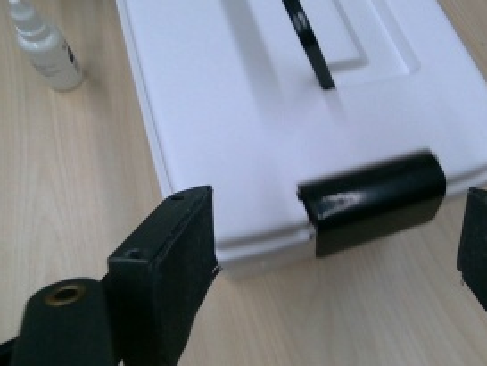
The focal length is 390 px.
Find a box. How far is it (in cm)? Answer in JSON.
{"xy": [252, 75], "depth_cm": 19.1}
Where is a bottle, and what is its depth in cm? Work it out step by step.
Position in the image: (43, 43)
Endpoints: (25, 55), (57, 30)
Size in pixels = √((57 − 25)² + (55 − 30)²) = 41 px
True size ≈ 3.0 cm
Depth = focal length × true size ÷ size in pixels = 390 × 3.0 ÷ 41 = 28.5 cm
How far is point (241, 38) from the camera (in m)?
0.199
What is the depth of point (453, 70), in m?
0.212
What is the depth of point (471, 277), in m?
0.095
